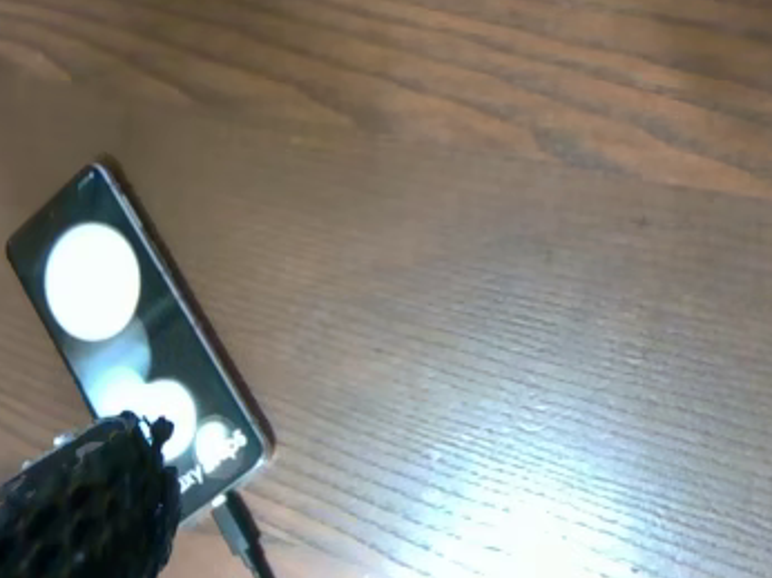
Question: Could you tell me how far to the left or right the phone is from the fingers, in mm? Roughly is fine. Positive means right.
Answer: -168

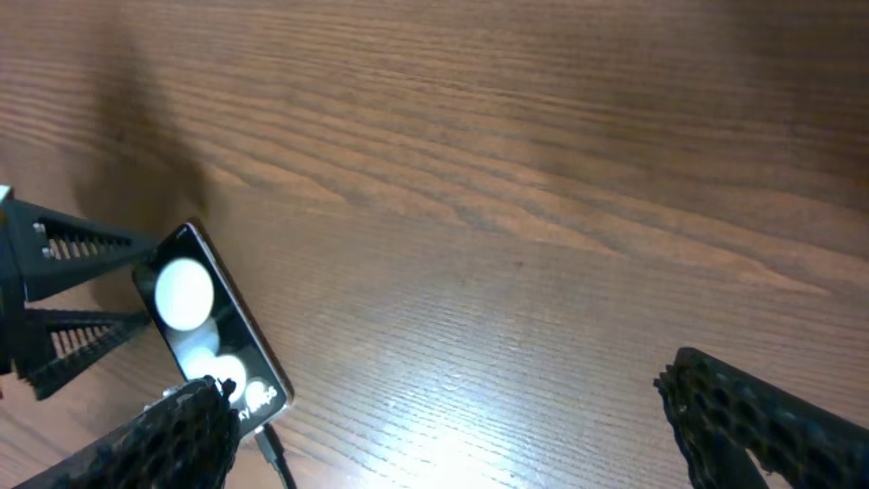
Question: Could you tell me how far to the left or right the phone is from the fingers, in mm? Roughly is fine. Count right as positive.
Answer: -172

